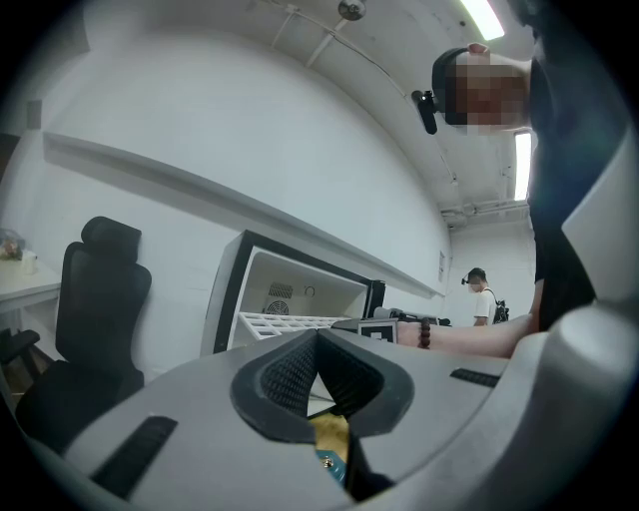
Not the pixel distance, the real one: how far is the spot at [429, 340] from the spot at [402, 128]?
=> Somewhere around 210.3 cm.
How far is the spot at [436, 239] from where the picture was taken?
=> Maybe 199.6 cm.
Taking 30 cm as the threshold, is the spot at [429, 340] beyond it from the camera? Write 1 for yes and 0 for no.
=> 0
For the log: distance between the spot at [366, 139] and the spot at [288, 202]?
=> Approximately 109.9 cm.
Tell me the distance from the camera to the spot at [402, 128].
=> Approximately 127.9 cm.
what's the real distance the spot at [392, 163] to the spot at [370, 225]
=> approx 90.3 cm
